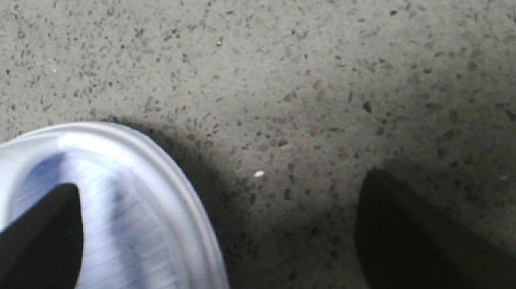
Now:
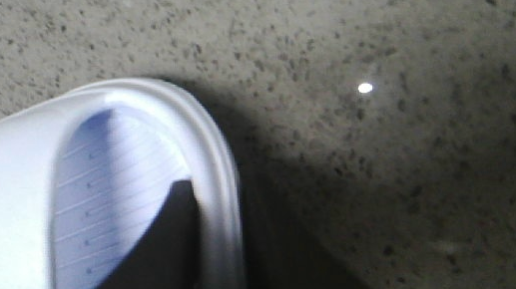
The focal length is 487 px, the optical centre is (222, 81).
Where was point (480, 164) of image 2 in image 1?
[346, 255]
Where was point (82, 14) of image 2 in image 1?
[8, 73]
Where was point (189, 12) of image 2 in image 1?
[110, 84]
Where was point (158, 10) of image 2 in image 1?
[81, 78]
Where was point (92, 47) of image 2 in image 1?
[13, 107]
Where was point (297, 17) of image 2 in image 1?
[207, 101]
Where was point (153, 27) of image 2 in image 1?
[75, 94]
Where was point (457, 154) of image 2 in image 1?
[329, 244]
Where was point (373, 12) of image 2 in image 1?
[271, 105]
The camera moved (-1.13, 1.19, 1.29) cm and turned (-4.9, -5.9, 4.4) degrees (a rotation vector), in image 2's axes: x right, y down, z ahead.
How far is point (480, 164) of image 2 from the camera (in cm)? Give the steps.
In image 1: (346, 255)
Lens distortion: small
With the camera's turn undone = (346, 255) rotated by (4.9, 5.9, -4.4) degrees = (409, 202)
Disparity in x = 409 - 480 = -71 px
Pixels from centre = 409 - 222 = 187 px
Depth = (focal length * move right - pixels from centre * move ahead) / disparity = (487 * (-1.13) - 187 * 1.29) / (-71) = (-550.31 - 241.23) / (-71) = -791.54 / (-71) = 11.1 cm
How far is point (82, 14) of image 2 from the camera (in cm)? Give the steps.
In image 1: (8, 73)
Lens distortion: small
With the camera's turn undone = (8, 73) rotated by (4.9, 5.9, -4.4) degrees = (63, 46)
Disparity in y = 46 - 14 = 32 px
Pixels from centre = 46 - 81 = -35 px
Depth = (focal length * move down - pixels from centre * move ahead) / disparity = (487 * 1.19 - (-35) * 1.29) / 32 = (579.53 - (-45.15)) / 32 = 624.68 / 32 = 19.5 cm
